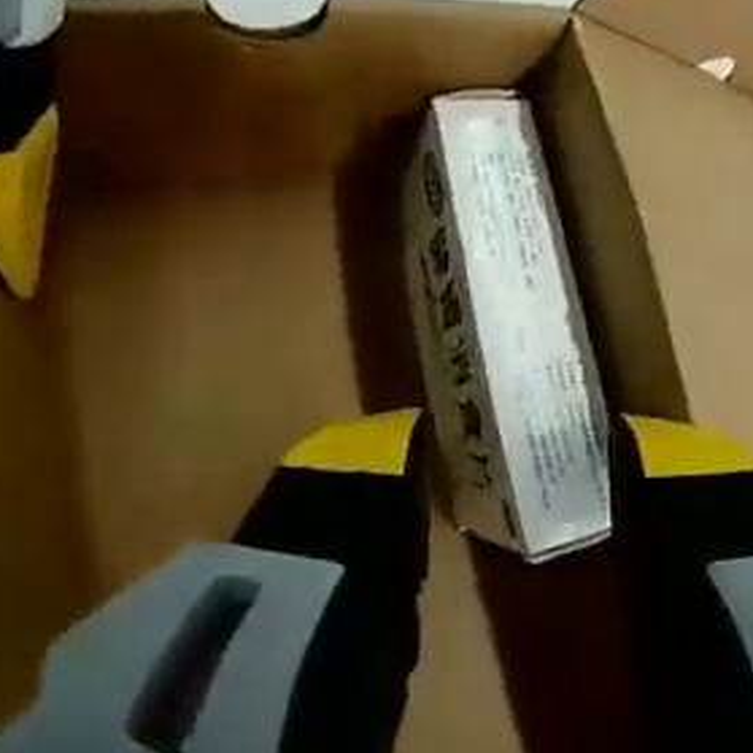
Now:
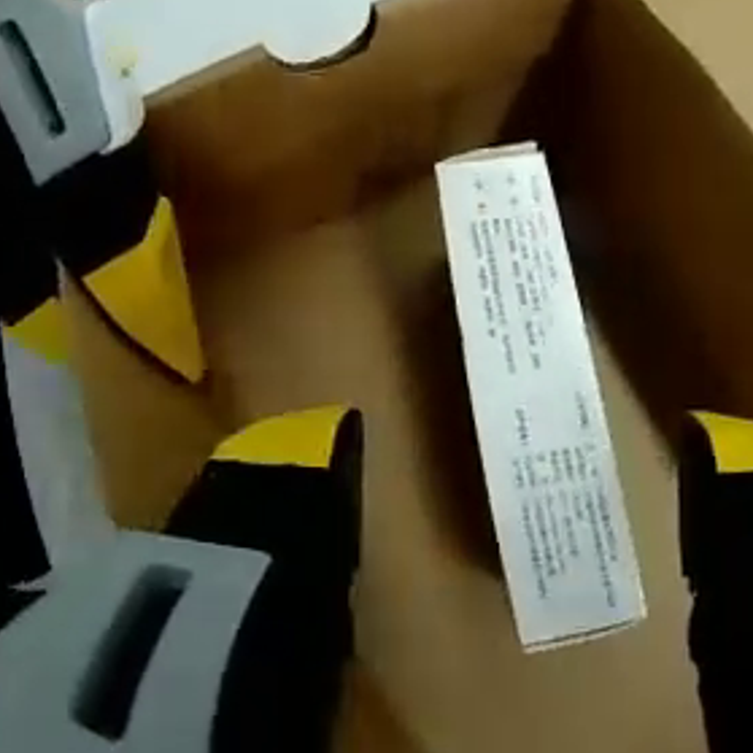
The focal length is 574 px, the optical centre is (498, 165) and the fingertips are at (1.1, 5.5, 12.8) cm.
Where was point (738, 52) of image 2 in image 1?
[670, 174]
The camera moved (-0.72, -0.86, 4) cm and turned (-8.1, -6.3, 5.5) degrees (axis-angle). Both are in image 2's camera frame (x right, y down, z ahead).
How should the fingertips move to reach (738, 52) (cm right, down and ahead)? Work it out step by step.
Match in image 1: (670, 174)
Lens distortion: too large to triangulate
Depth by eye ≈ 13.8 cm
Right of the camera ≈ 6.2 cm
Down from the camera ≈ -3.0 cm
From the fingertips = (right, down, depth) − fingertips = (6.2, -3.0, 13.8) − (1.1, 5.5, 12.8) = (5.1, -8.5, 1.0) cm
Between the fingers? no
